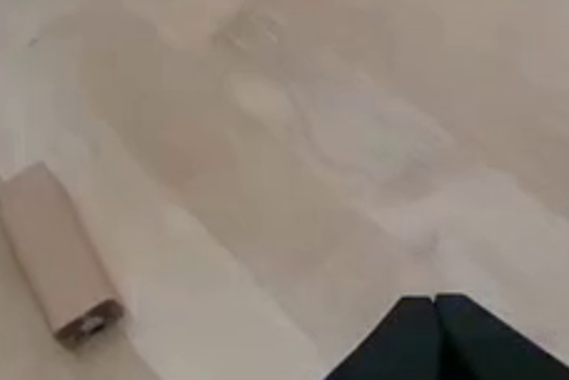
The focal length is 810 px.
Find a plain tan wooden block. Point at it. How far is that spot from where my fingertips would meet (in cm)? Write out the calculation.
Where the fingertips would meet: pixel (440, 322), depth ≈ 10.9 cm
Plain tan wooden block: pixel (33, 203), depth ≈ 31.8 cm
Ahead = object depth − fingertip depth = 31.8 − 10.9 = 20.9 cm
Right of the fingertips ≈ -14.0 cm
Down from the fingertips ≈ -1.1 cm
Total distance = √(ahead² + right² + down²) = √(20.9² + (-14.0)² + (-1.1)²) = 25.2 cm
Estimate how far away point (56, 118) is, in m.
0.352
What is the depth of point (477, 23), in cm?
34.6
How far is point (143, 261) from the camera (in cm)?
30.7
